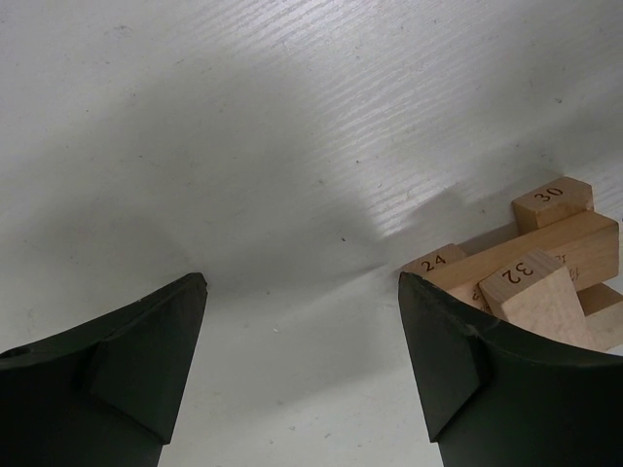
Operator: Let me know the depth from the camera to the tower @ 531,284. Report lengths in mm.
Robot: I'd say 122 mm.
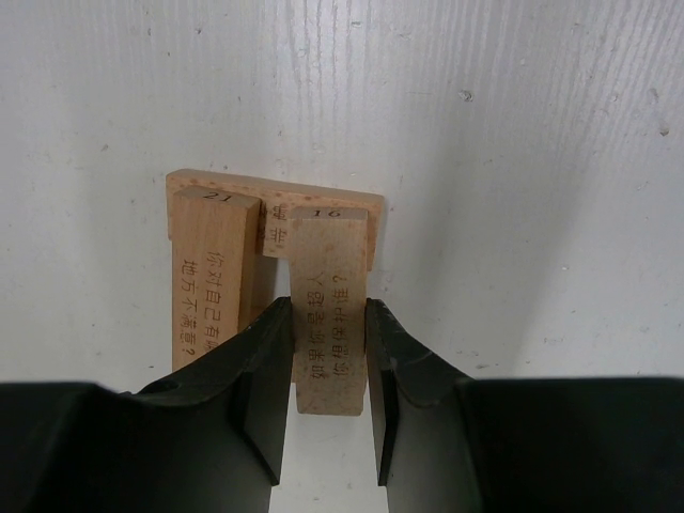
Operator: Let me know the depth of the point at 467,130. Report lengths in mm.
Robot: I'd say 138 mm.
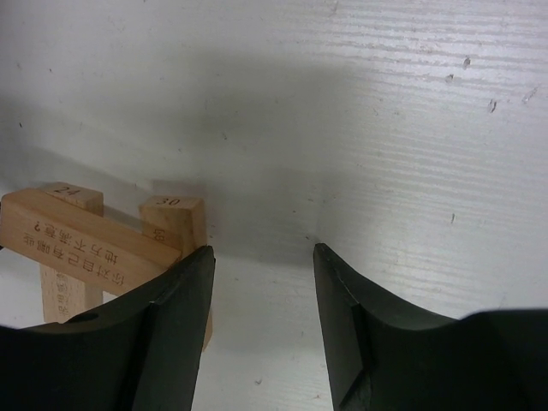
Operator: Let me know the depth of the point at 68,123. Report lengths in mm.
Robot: I'd say 150 mm.
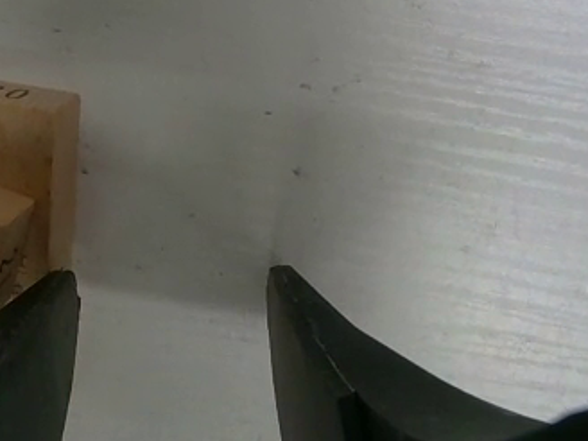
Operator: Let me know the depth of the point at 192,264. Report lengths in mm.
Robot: I'd say 153 mm.
